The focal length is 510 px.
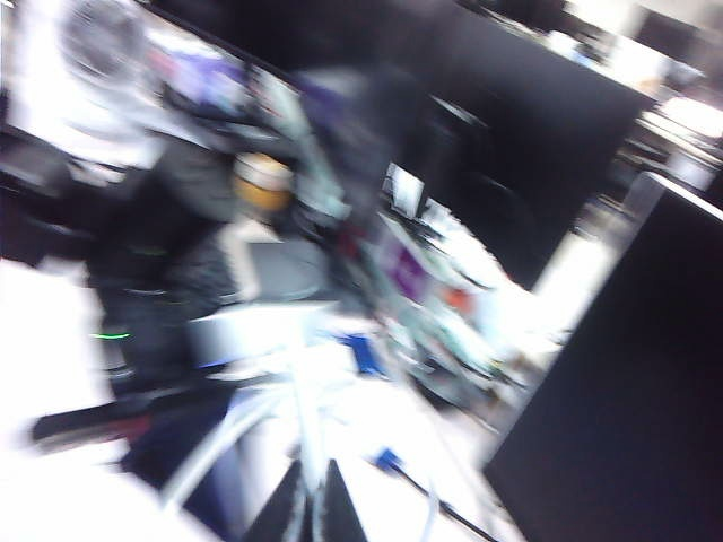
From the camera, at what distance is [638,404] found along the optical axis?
356 mm

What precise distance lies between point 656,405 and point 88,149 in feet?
3.992

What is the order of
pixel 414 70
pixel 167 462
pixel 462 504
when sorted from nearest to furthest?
pixel 167 462 → pixel 462 504 → pixel 414 70

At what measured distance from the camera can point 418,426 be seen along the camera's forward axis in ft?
2.538

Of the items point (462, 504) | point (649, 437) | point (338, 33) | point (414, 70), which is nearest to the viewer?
point (649, 437)

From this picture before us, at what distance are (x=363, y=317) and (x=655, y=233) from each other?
2.120 ft

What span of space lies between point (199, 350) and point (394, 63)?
79.4 centimetres

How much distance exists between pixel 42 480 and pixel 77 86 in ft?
3.534

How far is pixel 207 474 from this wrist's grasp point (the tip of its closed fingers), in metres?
0.199

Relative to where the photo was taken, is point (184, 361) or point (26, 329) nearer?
point (184, 361)

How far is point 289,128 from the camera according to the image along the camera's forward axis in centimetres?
119.2

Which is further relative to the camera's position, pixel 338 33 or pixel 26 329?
pixel 338 33

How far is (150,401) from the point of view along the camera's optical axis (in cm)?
26.9

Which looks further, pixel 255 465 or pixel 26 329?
pixel 26 329

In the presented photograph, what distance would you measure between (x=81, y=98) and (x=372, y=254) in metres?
0.878

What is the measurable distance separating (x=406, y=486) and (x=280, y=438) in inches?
6.96

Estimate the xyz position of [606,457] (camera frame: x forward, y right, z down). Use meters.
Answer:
(0.380, 0.175, 0.139)

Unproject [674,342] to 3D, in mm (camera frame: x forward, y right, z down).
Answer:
(333, 198, 47)

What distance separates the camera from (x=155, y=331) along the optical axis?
0.281 m

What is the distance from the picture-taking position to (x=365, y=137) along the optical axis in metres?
1.024

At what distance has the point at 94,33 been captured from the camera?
1.238 metres

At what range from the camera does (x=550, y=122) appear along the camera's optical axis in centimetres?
75.9

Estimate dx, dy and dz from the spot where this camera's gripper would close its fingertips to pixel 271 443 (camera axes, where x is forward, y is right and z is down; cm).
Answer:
(57.0, -11.6, 18.8)

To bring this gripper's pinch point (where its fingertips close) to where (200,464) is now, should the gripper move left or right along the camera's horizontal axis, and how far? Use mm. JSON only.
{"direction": "left", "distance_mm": 78}

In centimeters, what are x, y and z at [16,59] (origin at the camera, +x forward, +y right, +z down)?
(129.0, -88.6, -52.9)

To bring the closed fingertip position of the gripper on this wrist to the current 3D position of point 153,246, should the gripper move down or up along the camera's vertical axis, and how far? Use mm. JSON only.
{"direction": "up", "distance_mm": 49}

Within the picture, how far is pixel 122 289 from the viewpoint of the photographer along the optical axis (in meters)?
0.283
